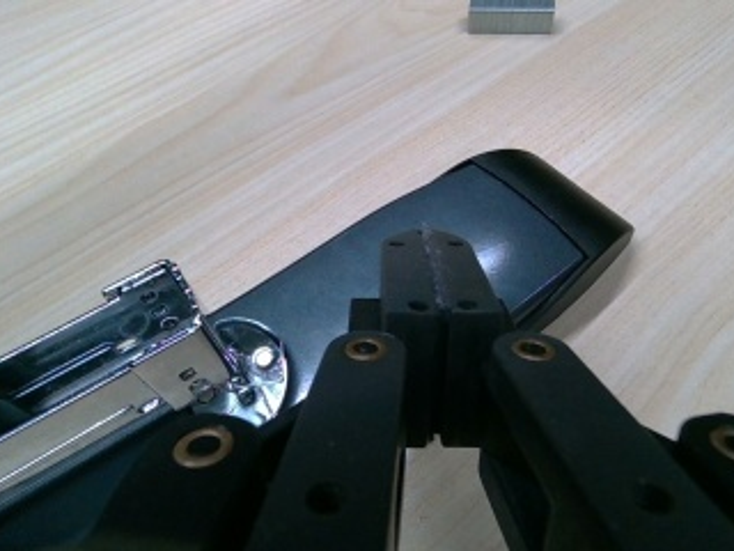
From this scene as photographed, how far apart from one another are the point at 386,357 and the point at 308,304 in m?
0.047

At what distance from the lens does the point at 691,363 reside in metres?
0.112

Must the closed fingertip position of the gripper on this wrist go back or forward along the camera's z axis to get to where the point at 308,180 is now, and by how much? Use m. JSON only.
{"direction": "forward", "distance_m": 0.051}

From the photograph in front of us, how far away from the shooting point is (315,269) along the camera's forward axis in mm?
120

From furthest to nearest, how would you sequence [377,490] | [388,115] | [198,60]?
[198,60] > [388,115] > [377,490]

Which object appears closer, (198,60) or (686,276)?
(686,276)

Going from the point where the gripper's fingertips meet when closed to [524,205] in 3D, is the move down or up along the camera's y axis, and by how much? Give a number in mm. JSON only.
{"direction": "up", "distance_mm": 24}

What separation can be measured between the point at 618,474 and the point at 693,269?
3.92 inches

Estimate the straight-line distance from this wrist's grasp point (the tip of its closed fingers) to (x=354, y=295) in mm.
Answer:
18

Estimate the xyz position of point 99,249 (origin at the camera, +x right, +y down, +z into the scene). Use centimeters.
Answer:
(-8.3, -0.8, 15.7)

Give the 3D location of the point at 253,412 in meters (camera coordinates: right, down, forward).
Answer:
(-0.022, 0.027, 0.100)

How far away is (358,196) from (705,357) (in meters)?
0.102

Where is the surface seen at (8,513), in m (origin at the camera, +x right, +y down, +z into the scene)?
(-0.063, 0.041, 0.088)

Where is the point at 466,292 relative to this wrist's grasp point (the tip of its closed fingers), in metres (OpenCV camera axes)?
(0.002, -0.004, -0.031)

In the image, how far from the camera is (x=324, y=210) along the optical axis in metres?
0.155

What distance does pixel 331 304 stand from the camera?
11.4cm

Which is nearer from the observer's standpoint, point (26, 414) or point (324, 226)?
point (26, 414)

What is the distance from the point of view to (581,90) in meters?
0.174

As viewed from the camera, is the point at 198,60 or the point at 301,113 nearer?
the point at 301,113

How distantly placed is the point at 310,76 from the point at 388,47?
0.118 ft

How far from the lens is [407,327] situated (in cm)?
7.8

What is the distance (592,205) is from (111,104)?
0.188m

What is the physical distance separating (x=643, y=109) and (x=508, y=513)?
0.150 metres

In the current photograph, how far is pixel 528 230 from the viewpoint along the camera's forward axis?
118 millimetres

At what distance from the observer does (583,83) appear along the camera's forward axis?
17.6 centimetres

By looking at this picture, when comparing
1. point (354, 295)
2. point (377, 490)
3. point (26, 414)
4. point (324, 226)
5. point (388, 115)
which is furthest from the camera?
point (388, 115)

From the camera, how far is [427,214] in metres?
0.125
